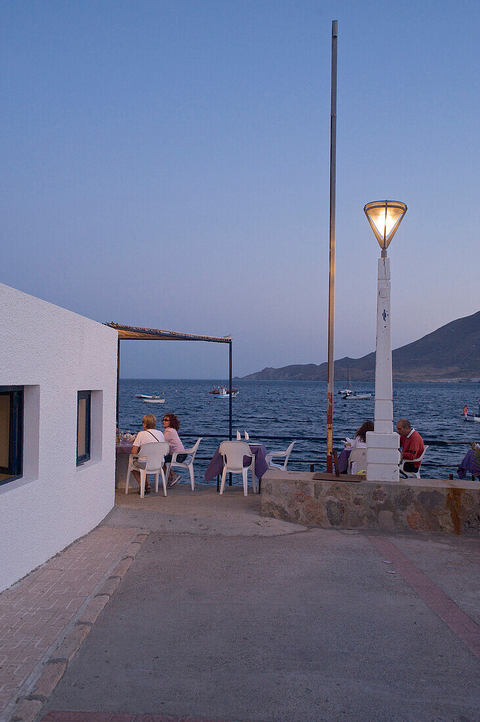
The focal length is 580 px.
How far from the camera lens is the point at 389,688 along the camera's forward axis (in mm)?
3115

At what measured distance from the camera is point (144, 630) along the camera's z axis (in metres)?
3.84

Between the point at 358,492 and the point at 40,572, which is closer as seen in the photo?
the point at 40,572

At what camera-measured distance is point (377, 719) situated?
281cm

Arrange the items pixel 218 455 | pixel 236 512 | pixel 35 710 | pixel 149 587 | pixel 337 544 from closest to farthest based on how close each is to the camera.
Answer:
pixel 35 710, pixel 149 587, pixel 337 544, pixel 236 512, pixel 218 455

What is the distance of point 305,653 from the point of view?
11.5 ft

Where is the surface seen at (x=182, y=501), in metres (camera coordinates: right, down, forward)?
(-0.83, 2.01, 8.29)

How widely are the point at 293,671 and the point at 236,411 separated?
6185 centimetres

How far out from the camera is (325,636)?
12.4ft

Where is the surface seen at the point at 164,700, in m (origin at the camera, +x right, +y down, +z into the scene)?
(-0.38, 1.73, 2.95)

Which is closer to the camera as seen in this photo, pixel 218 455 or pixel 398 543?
pixel 398 543

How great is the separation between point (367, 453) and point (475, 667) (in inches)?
136

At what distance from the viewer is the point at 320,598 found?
446 cm

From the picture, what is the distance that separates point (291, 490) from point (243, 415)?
5236 centimetres

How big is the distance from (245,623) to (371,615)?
35.9 inches

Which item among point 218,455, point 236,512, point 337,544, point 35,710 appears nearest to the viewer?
point 35,710

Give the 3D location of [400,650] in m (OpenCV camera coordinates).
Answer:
(0.99, 1.79, 3.57)

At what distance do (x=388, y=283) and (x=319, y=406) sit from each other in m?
70.2

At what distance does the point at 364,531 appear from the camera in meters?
6.55

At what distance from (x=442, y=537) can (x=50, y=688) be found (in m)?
4.58

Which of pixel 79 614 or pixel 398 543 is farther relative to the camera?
pixel 398 543

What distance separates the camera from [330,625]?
12.9 feet

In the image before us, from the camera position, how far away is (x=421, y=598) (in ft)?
14.8
